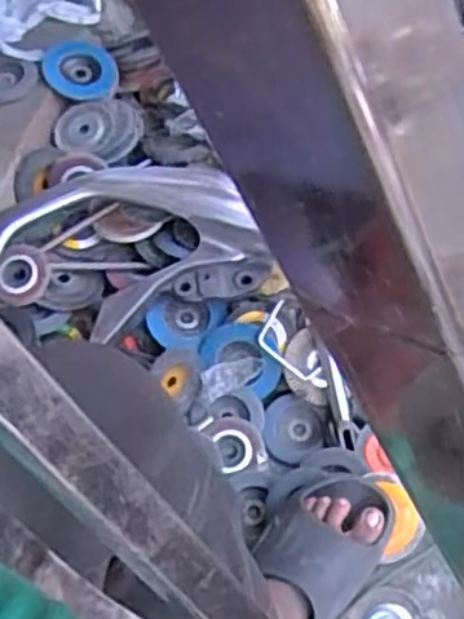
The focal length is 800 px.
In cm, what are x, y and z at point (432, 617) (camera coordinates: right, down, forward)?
(21.6, 33.2, 83.6)

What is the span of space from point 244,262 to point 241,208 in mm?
68

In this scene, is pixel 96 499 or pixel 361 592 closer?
pixel 96 499

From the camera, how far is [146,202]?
1.012m

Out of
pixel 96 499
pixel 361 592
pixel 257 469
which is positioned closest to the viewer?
pixel 96 499

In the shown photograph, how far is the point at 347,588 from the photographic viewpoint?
804 millimetres

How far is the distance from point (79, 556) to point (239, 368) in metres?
0.549

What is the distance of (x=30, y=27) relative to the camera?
3.944ft

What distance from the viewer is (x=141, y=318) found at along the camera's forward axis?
3.246 feet

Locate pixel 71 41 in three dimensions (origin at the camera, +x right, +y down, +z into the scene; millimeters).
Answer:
(-228, -383, 1178)

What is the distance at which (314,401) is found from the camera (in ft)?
3.175

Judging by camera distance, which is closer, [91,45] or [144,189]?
[144,189]

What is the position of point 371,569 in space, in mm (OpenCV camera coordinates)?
(151, 281, 844)

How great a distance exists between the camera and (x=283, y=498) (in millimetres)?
881

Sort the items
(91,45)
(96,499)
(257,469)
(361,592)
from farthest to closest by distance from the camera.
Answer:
(91,45) → (257,469) → (361,592) → (96,499)

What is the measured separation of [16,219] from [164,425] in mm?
597

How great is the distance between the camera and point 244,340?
972 millimetres

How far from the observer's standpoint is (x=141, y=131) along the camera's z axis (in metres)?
1.153

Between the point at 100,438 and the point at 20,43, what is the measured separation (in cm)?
106.3

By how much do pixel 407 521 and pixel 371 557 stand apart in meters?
0.072

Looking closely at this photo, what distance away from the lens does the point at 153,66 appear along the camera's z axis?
1.191 meters

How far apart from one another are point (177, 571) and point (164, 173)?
78.7 cm

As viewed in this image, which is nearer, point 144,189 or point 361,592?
point 361,592
